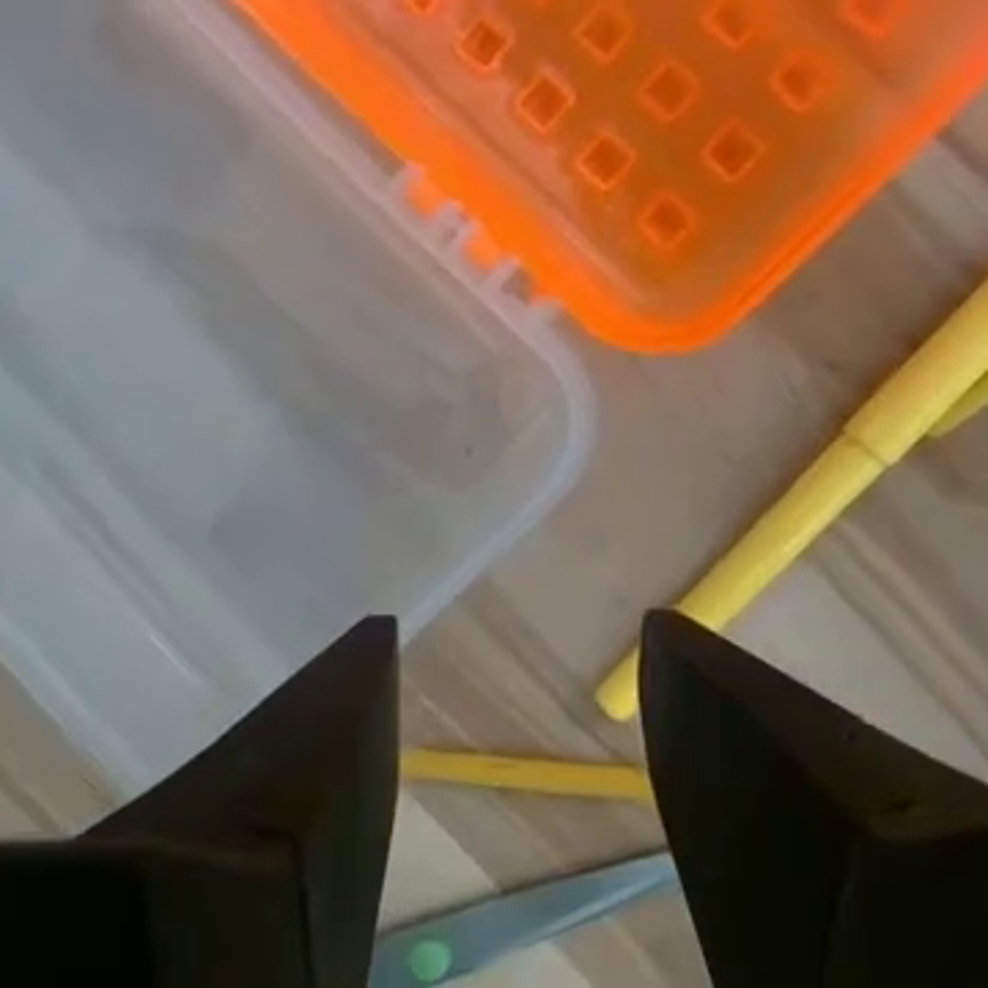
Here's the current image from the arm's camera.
Q: After a horizontal flip of this frame, like a selfie preview, where would the orange lid @ x=662, y=138 appear: left or right?
1: left
2: right
A: 1
Q: In which direction, left or right, would the orange lid @ x=662, y=138 travel across the frame if it were brought toward the middle?
1: left
2: right
A: 1
